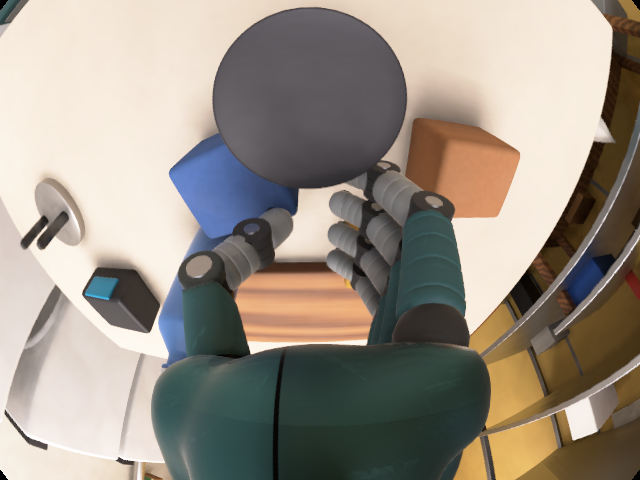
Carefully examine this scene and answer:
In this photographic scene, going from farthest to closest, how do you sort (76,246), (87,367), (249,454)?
(87,367) > (76,246) > (249,454)

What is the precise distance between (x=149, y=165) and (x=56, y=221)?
0.558ft

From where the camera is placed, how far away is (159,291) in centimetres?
29.6

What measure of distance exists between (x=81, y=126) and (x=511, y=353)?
7.839ft

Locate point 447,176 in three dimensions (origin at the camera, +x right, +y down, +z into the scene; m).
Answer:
(0.080, -0.040, 0.130)

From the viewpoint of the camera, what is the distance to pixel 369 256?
12.7 centimetres

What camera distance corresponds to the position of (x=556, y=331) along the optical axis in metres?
0.66

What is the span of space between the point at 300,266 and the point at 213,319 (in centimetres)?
17.7

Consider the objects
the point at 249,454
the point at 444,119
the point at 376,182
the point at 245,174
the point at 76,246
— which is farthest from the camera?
the point at 76,246

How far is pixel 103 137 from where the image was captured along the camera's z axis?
0.14 metres

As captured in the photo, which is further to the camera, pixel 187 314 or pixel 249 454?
pixel 187 314

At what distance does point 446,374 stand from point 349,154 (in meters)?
0.06

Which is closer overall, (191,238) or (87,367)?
(191,238)

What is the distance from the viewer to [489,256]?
0.900 feet

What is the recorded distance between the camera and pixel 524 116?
5.77 inches

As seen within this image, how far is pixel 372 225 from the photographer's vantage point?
113mm

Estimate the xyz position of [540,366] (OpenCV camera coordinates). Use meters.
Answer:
(1.904, 1.093, 1.198)

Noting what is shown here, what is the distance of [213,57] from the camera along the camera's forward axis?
0.401ft

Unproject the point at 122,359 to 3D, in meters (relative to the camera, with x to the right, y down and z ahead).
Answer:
(-1.404, 0.850, 1.118)

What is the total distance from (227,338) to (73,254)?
0.41 meters

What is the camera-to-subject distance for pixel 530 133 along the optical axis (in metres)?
0.16

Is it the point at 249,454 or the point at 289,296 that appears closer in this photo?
the point at 249,454

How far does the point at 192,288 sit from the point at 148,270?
256 millimetres
